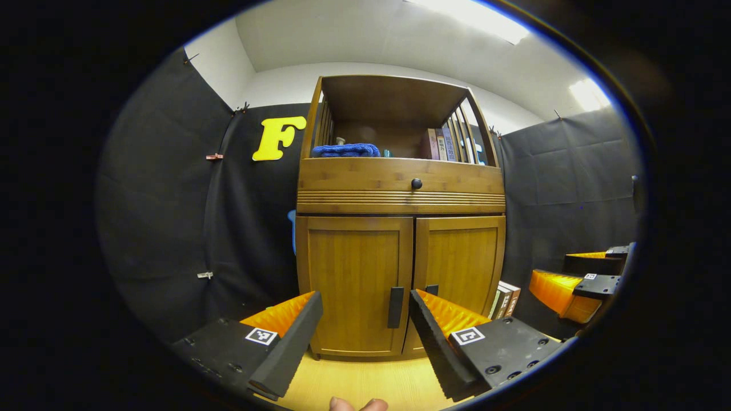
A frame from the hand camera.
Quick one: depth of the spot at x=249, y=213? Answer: 825 mm
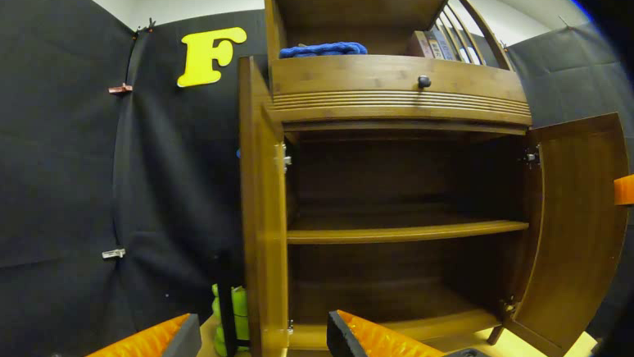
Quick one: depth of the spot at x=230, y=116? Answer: 903 mm
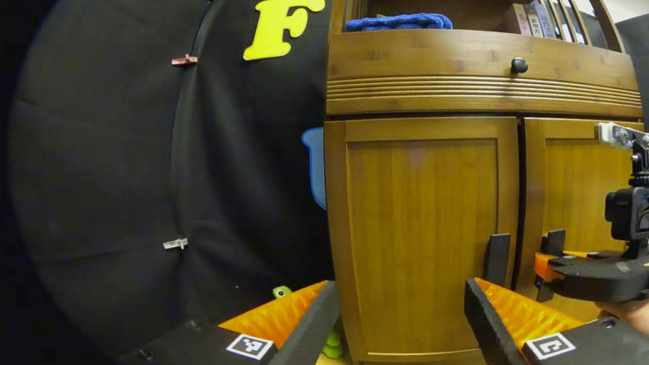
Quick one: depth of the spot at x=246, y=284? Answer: 973 mm
